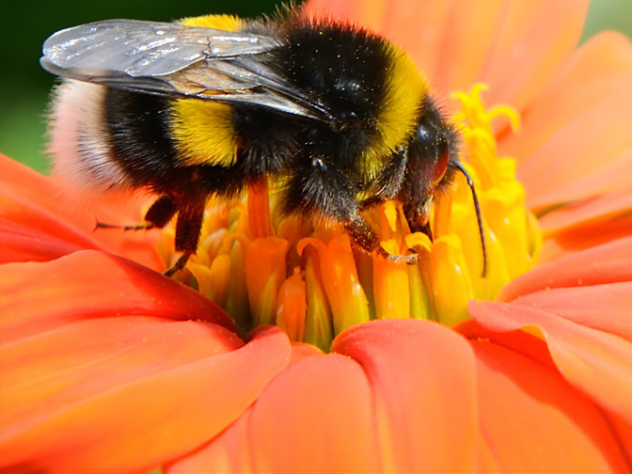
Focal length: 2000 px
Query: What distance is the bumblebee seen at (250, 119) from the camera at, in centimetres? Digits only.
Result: 8.7
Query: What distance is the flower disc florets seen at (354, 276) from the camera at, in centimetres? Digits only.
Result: 8.7
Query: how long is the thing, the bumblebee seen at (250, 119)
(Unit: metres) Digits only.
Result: 0.018
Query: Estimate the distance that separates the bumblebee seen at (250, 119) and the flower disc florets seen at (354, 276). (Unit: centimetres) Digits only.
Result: 0.8
